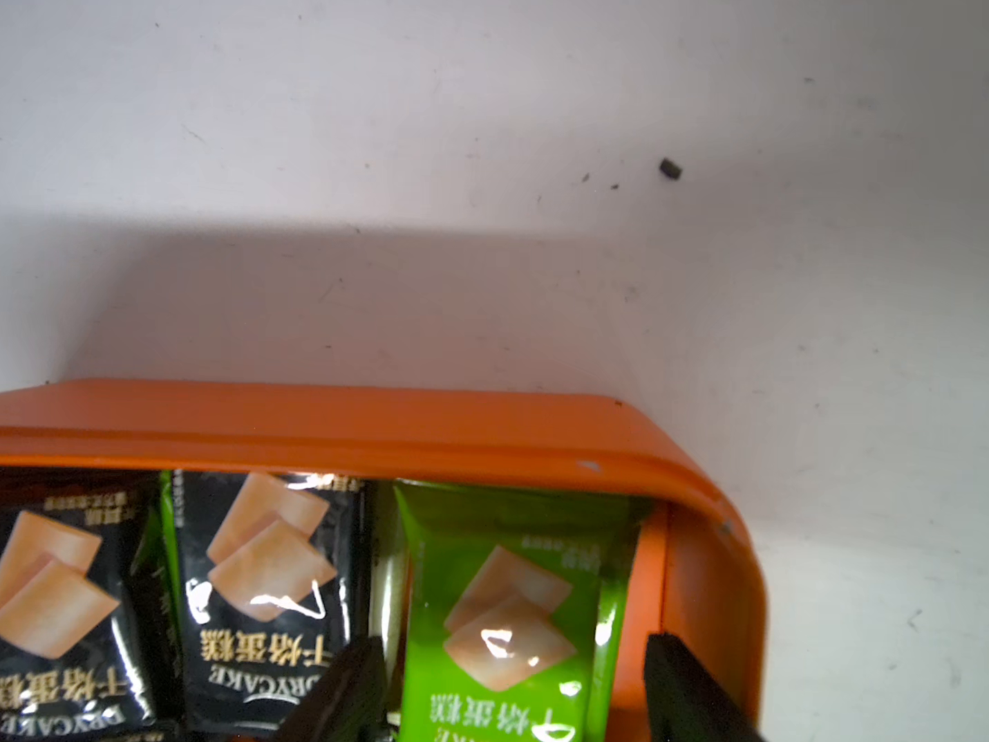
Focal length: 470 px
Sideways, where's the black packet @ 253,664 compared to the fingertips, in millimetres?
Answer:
Estimate: 60 mm left.
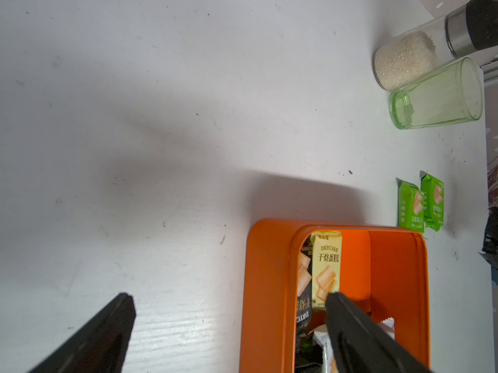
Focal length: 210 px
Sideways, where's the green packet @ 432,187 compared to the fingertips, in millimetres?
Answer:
Estimate: 320 mm right.
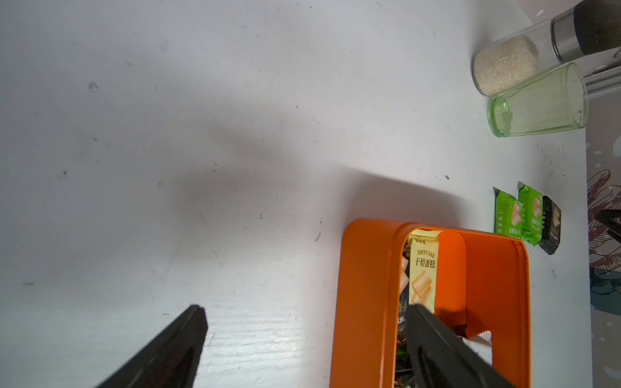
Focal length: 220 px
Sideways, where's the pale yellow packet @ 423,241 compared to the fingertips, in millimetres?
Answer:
Estimate: 112 mm right.
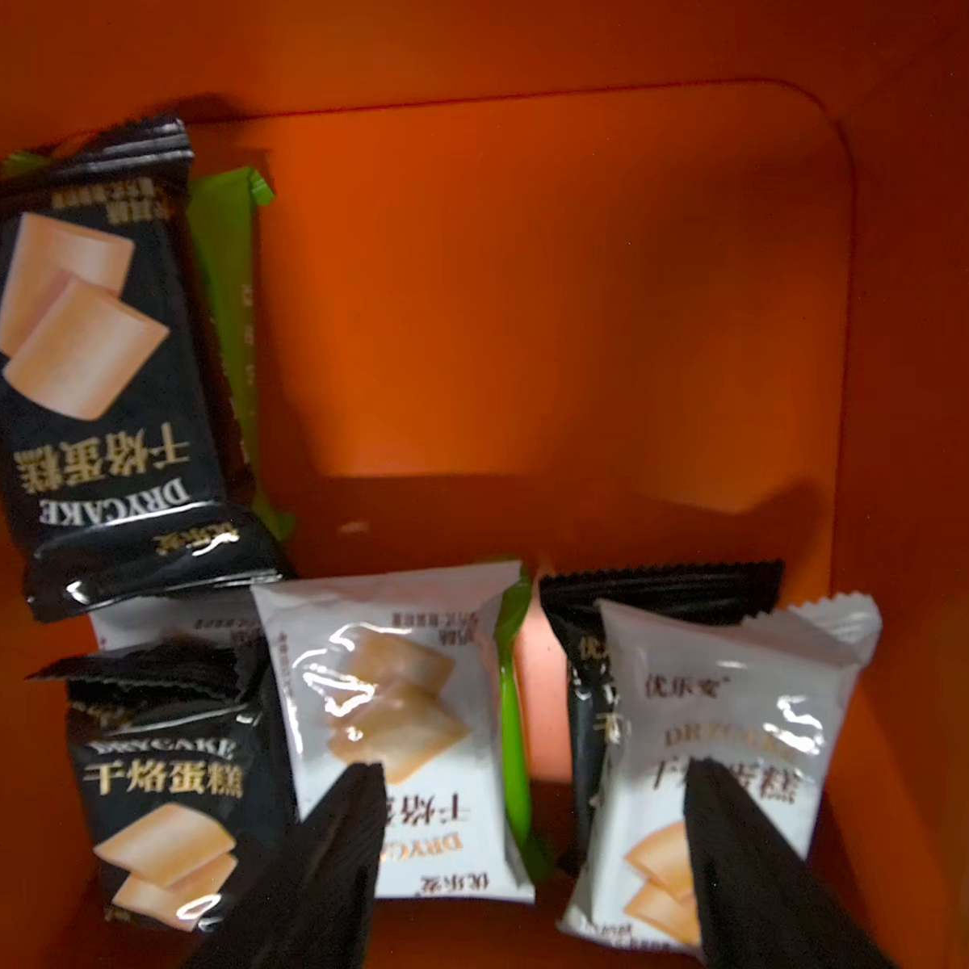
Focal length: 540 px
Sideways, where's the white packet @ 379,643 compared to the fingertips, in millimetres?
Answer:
Estimate: 29 mm left.
